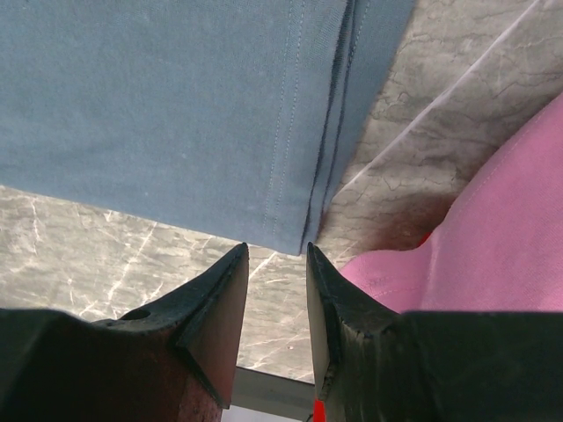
Which is farther out, the point at (274,259) or the point at (283,317)?
(A) the point at (274,259) (B) the point at (283,317)
B
How much farther from the camera is the point at (274,298) than the point at (389,345)?
(A) 23.1cm (B) 104.2cm (C) 38.1cm (D) 63.0cm
A
What distance separates the point at (103,288) from the camera?
(A) 51.8cm (B) 30.3cm (C) 88.7cm (D) 17.7cm
B
How far do you reckon the point at (127,16) is from the point at (162,394)?
(A) 14.7cm (B) 9.6cm
A
In this picture, how far from the camera is the point at (127,16)?
(A) 14.3cm (B) 22.6cm
A
What distance separates the point at (389,345) from the point at (274,259)?
(A) 9.3cm (B) 42.8cm (C) 20.0cm
C
How far is the point at (162,394) from me, looking through this camera?
(A) 6.1cm (B) 2.8cm (C) 4.1cm
A
